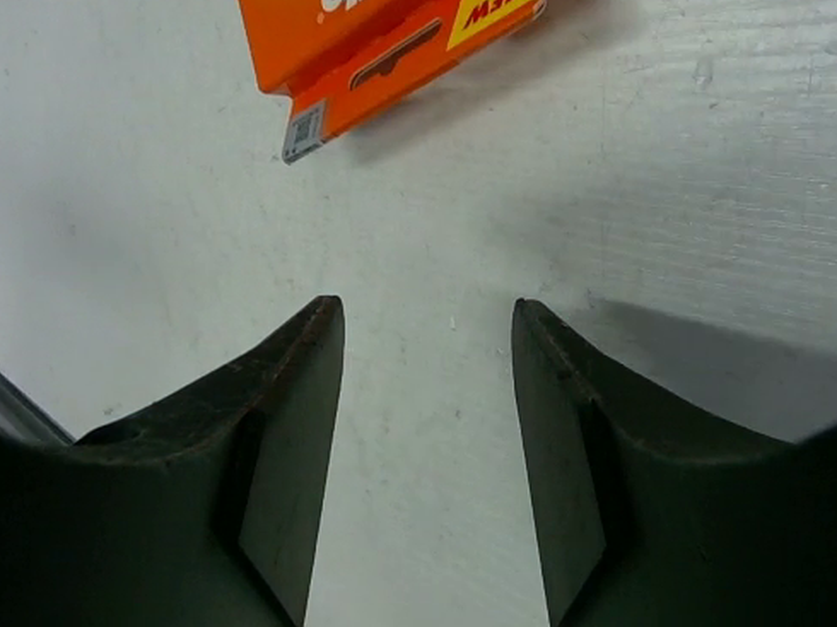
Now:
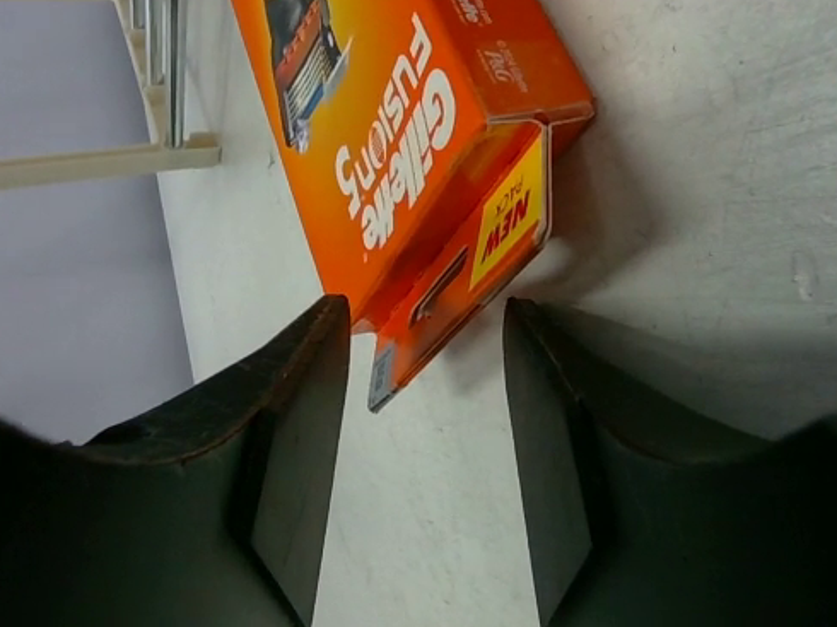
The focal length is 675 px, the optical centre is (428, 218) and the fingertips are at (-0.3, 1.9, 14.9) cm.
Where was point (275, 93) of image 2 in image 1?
out of view
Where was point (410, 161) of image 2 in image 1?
out of view
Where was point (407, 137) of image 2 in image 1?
out of view
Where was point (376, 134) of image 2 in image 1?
out of view
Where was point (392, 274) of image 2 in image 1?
[349, 37]
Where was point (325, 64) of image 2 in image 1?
out of view
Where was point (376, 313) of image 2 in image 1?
[304, 78]
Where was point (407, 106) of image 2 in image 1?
out of view
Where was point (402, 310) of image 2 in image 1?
[336, 75]
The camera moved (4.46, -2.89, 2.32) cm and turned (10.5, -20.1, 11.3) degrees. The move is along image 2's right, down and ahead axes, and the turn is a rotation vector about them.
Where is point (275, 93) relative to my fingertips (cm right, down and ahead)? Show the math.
In image 1: out of view, so can't triangulate
Estimated depth ≈ 20.6 cm
Right of the camera = (x − centre x) × depth ÷ focal length = (275 − 428) × 20.6 ÷ 675 = -4.7 cm
Down from the camera = (y − centre y) × depth ÷ focal length = (93 − 218) × 20.6 ÷ 675 = -3.8 cm
Offset = (right, down, depth) − fingertips = (-4.7, -3.8, 20.6) − (-0.3, 1.9, 14.9) = (-4.4, -5.7, 5.7) cm
If I closed now, would that point be between the fingertips? no
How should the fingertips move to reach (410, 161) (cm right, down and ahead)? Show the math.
In image 1: out of view, so can't triangulate
Estimated depth ≈ 13.6 cm
Right of the camera = (x − centre x) × depth ÷ focal length = (410 − 428) × 13.6 ÷ 675 = -0.4 cm
Down from the camera = (y − centre y) × depth ÷ focal length = (161 − 218) × 13.6 ÷ 675 = -1.1 cm
Offset = (right, down, depth) − fingertips = (-0.4, -1.1, 13.6) − (-0.3, 1.9, 14.9) = (-0.1, -3.0, -1.3) cm
If I closed now, would that point be between the fingertips? no
